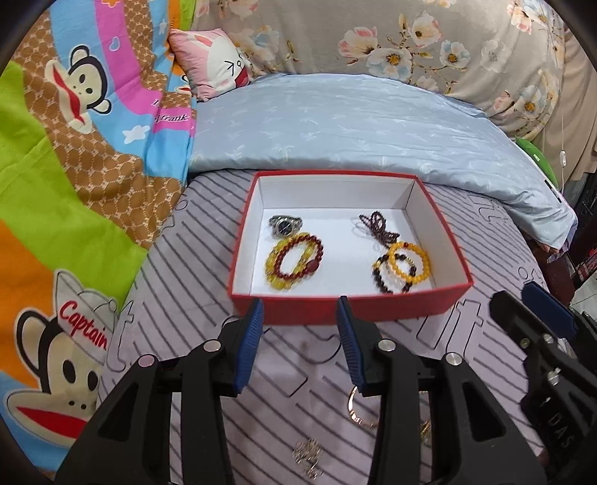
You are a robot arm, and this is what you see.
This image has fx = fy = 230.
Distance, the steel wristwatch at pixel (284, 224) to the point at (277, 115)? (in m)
0.371

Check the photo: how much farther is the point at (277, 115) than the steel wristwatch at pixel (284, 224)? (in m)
0.221

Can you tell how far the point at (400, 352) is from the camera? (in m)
0.069

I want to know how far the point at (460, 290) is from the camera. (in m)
0.174

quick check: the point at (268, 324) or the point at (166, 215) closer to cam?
point at (268, 324)

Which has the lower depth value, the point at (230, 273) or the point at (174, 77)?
point at (230, 273)

